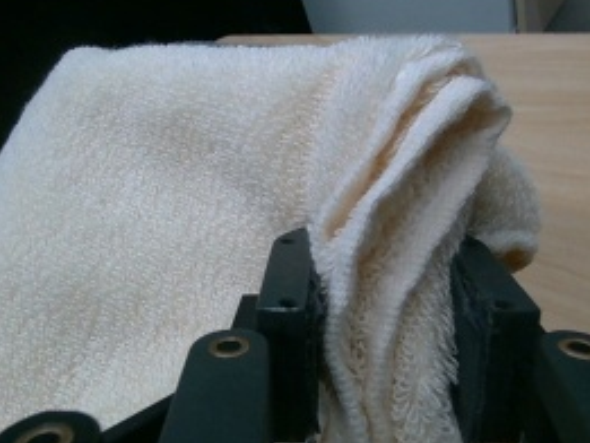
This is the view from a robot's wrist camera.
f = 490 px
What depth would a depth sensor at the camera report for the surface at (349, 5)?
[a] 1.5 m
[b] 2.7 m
[a]
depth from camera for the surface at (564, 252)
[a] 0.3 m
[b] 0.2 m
[a]
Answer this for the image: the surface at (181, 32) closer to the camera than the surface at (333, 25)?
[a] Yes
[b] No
[a]
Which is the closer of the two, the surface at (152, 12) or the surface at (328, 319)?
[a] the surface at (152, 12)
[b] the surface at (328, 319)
[b]
